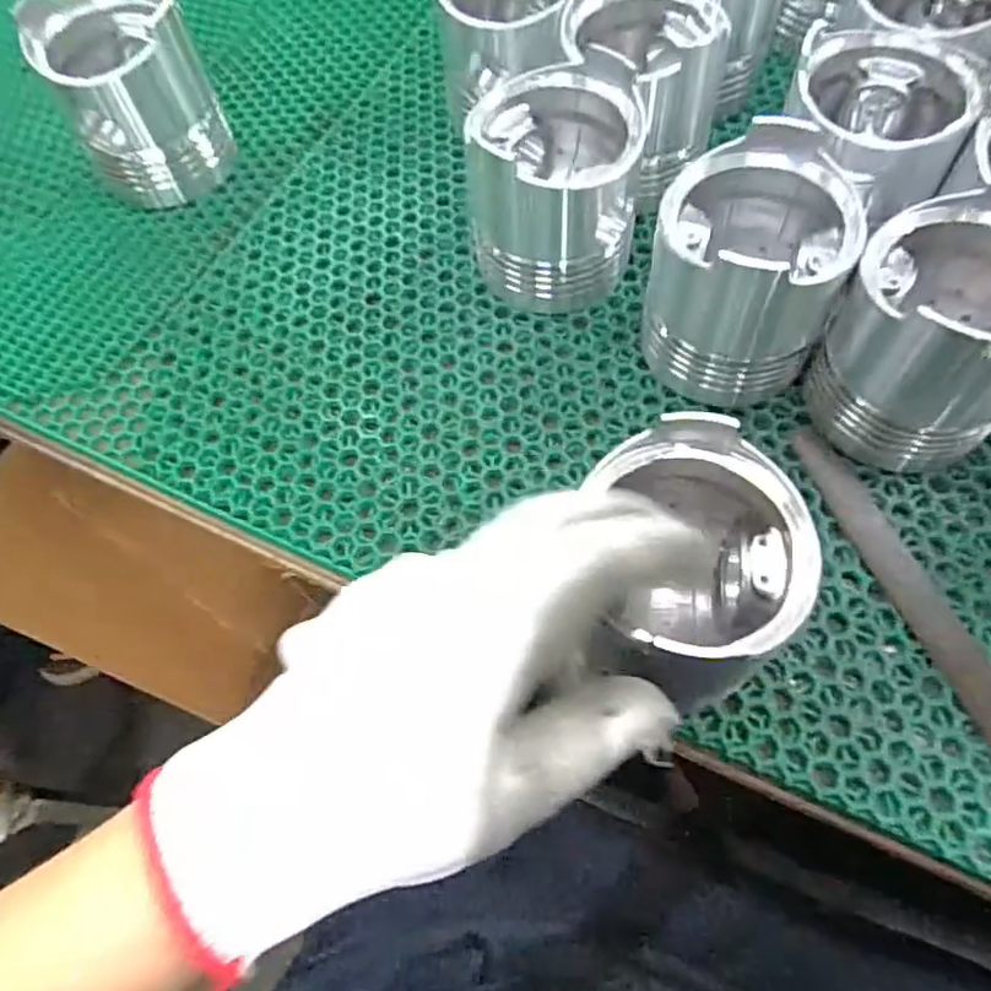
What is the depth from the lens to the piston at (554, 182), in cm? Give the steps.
Edges: (558, 63), (558, 314)
Actual size across the view ≈ 13.0 cm
Size in the image = 314 - 63 = 251 px
Focal length ≈ 730 px
Distance = focal length * actual size / size in the image = 730 * 13.0 / 251 = 37.8 cm
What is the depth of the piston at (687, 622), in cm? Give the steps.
Edges: (695, 412), (695, 714)
Actual size across the view ≈ 11.5 cm
Size in the image = 714 - 412 = 302 px
Distance = focal length * actual size / size in the image = 730 * 11.5 / 302 = 27.8 cm
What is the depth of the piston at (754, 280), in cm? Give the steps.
Edges: (754, 117), (754, 404)
Actual size across the view ≈ 13.5 cm
Size in the image = 404 - 117 = 287 px
Distance = focal length * actual size / size in the image = 730 * 13.5 / 287 = 34.3 cm
